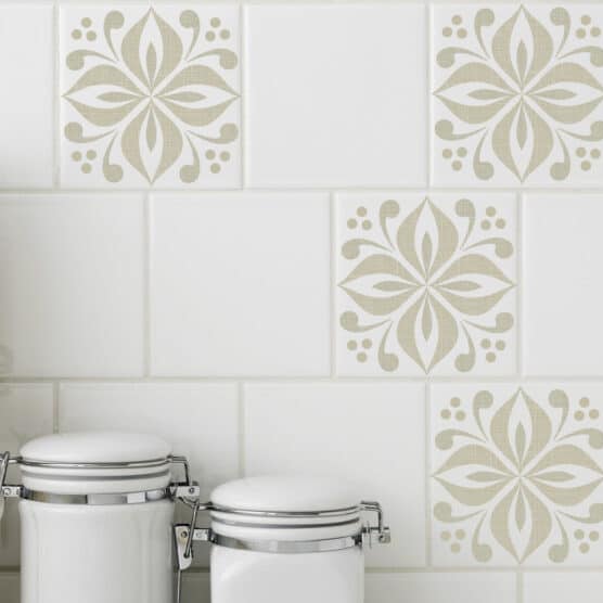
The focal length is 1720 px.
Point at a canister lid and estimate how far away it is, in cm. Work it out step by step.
Pixel: (284, 495)
Edges: (210, 497), (357, 494)
Apparent size = √((357 − 210)² + (497 − 494)²) = 147 px
Physical size ≈ 10.3 cm
Depth = focal length × physical size ÷ apparent size = 1720 × 10.3 ÷ 147 = 120.5 cm
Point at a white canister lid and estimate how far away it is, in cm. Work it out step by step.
Pixel: (95, 462)
Edges: (18, 463), (169, 461)
Apparent size = √((169 − 18)² + (463 − 461)²) = 151 px
Physical size ≈ 10.6 cm
Depth = focal length × physical size ÷ apparent size = 1720 × 10.6 ÷ 151 = 120.7 cm
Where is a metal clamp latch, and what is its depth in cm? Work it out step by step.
Pixel: (379, 524)
Edges: (368, 500), (381, 542)
Apparent size = √((381 − 368)² + (542 − 500)²) = 44 px
Physical size ≈ 3.2 cm
Depth = focal length × physical size ÷ apparent size = 1720 × 3.2 ÷ 44 = 125.1 cm
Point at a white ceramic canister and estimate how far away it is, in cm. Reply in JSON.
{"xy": [287, 587], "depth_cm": 119.9}
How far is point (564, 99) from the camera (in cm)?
130.3
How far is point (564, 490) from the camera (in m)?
1.310
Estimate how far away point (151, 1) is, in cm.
129.9
